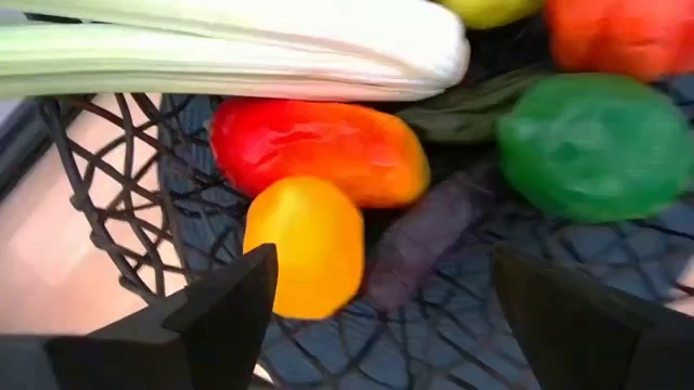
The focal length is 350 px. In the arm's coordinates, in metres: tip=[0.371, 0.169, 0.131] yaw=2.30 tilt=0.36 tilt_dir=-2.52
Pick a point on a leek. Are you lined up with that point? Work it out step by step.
Leek: at (229, 49)
Going straight down, the gripper lands at: (369, 242)
Error right in the picture: about -0.055 m
Error up in the picture: about 0.076 m
Picture right, in the arm's axes = (cos(yaw), sin(yaw)) = (cos(2.30), sin(2.30)) = (-0.666, 0.746)
Picture up, in the arm's axes = (-sin(yaw), cos(yaw)) = (-0.746, -0.666)
Move = error right * picture right + error up * picture up = -0.055 * (-0.666, 0.746) + 0.076 * (-0.746, -0.666) = (-0.020, -0.092) m
New position = tip + move = (0.371, 0.169) + (-0.020, -0.092) = (0.351, 0.077) m
Distance to move = sqrt((-0.020)^2 + (-0.092)^2) = 0.094 m
Lined up (within 0.02 m)? 0.094 >= 0.02, so no
